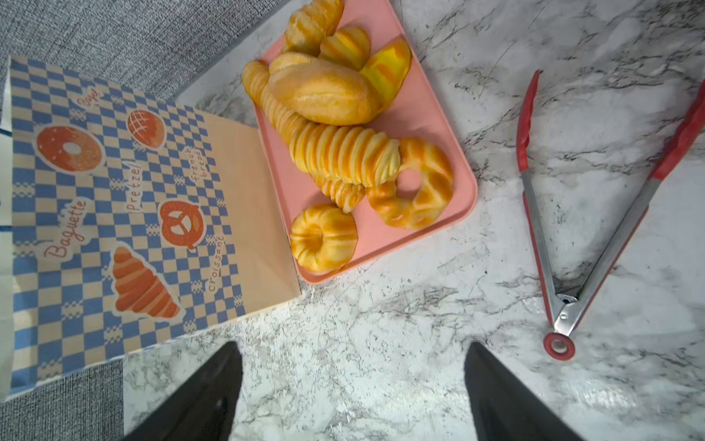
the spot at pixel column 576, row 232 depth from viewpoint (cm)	26.2
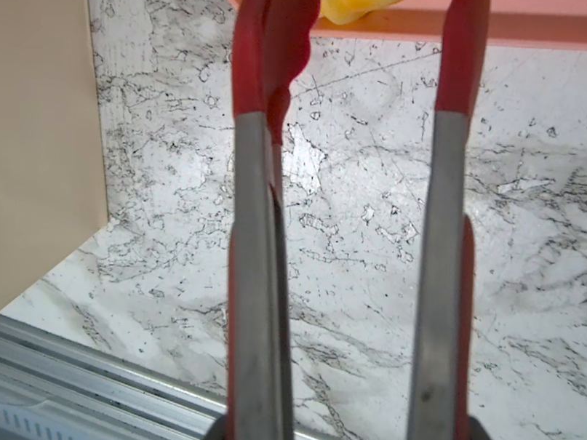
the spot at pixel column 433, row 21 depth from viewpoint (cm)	19.1
